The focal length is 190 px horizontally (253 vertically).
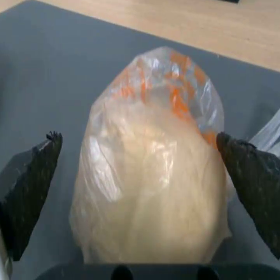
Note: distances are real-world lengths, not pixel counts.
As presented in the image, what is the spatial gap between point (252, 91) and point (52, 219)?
0.681ft

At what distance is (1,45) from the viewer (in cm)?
25.8

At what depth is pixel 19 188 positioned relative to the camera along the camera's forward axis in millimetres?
74

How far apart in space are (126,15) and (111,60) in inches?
4.55

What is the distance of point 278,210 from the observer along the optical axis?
0.08m

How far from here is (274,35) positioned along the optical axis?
28.0 centimetres

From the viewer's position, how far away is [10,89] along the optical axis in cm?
20.1

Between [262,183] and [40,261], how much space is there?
0.12 meters

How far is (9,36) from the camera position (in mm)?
274

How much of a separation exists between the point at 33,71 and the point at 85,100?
0.09m

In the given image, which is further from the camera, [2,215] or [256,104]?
[256,104]

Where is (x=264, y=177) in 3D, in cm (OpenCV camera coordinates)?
(5.7, 1.3, 9.1)

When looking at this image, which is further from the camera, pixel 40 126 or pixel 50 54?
pixel 50 54

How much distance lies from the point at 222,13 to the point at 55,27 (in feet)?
0.91

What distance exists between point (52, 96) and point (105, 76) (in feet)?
0.20

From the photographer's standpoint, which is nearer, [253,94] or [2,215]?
[2,215]

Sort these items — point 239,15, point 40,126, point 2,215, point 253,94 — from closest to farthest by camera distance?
point 2,215, point 40,126, point 253,94, point 239,15

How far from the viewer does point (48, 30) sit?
0.936 feet

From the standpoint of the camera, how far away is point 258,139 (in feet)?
0.55

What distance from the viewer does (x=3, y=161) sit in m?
0.15

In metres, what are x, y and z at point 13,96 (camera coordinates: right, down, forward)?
(-0.138, -0.035, 0.194)

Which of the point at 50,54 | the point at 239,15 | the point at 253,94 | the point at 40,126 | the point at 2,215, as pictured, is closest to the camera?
the point at 2,215

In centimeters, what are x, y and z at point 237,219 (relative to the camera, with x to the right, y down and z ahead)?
(6.3, 3.9, 12.8)
